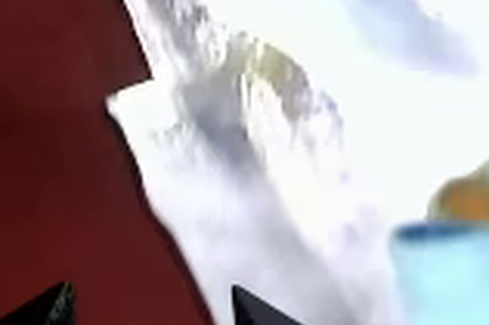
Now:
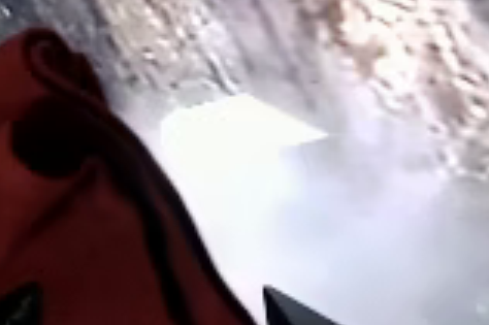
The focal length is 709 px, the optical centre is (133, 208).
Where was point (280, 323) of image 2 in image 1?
on the gripper
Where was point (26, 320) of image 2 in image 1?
on the gripper
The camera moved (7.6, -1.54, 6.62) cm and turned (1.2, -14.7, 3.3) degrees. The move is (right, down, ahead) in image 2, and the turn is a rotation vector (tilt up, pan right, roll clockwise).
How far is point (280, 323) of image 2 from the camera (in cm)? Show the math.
In image 1: it moves with the camera, so can't triangulate
Depth ≈ 14.8 cm
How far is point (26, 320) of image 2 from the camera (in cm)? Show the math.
In image 1: it moves with the camera, so can't triangulate
Depth ≈ 14.9 cm
